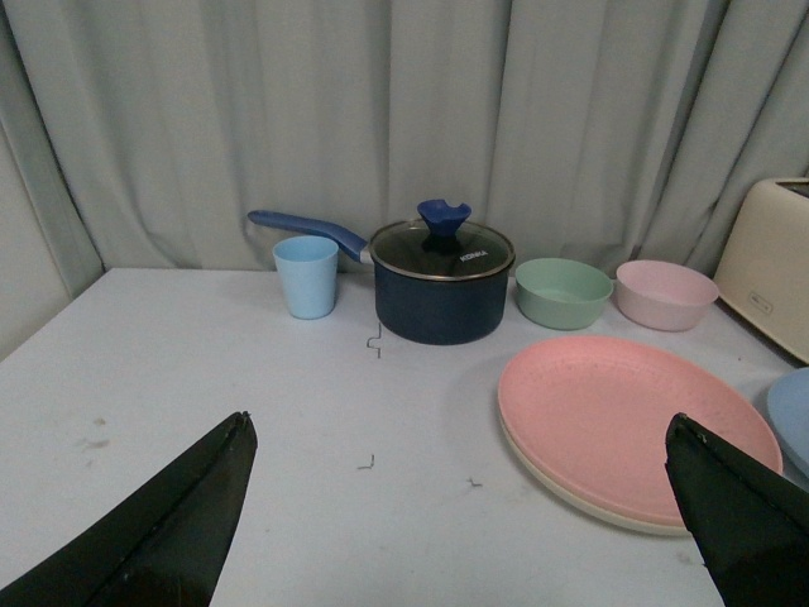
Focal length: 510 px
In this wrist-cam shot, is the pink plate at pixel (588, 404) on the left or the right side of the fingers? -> Right, no doubt.
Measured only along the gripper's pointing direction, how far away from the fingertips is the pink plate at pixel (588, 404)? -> Approximately 0.29 metres.
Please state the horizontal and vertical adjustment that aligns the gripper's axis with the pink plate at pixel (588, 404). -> Move the gripper 0.16 metres to the right and 0.24 metres down.
